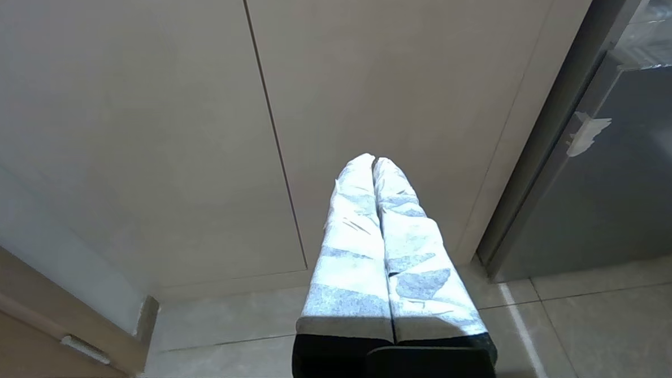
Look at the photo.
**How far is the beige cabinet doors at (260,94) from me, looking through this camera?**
64.5cm.

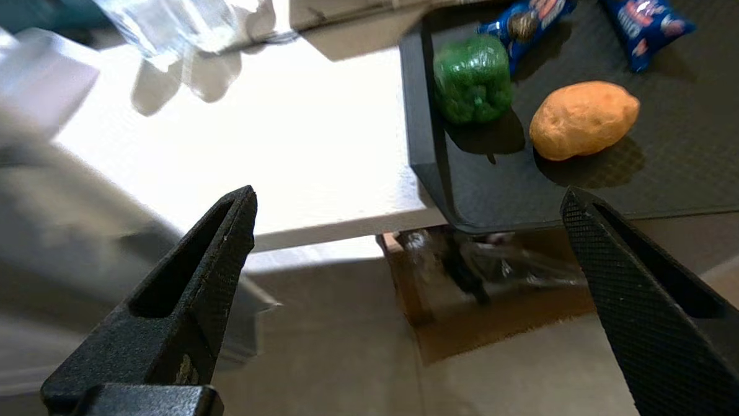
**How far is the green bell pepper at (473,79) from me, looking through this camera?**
36.4cm.

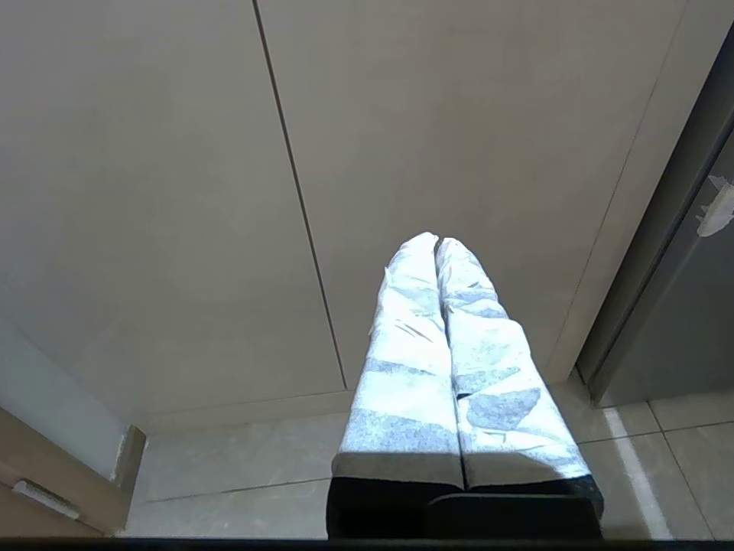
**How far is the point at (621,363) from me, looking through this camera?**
97.6cm.

